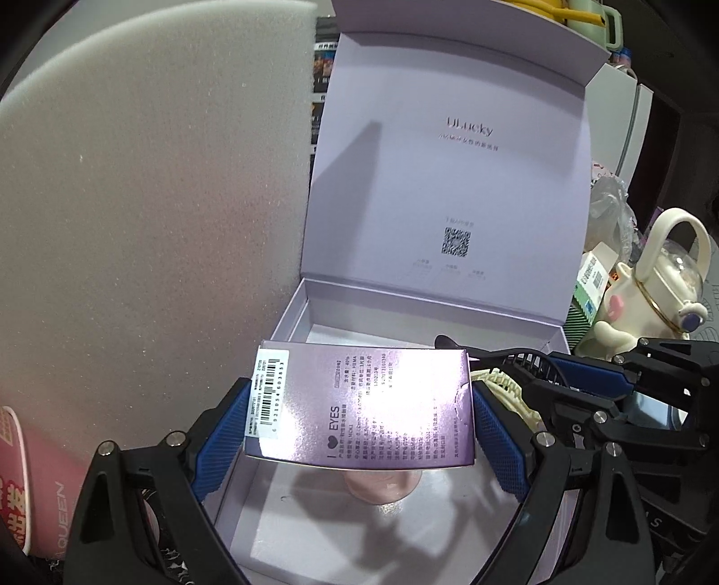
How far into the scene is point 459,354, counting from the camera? 111 millimetres
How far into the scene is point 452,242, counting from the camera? 186 millimetres
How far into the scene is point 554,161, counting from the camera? 152 millimetres
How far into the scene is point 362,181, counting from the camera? 186 millimetres
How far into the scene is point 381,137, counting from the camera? 175 millimetres
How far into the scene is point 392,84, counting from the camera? 161 millimetres
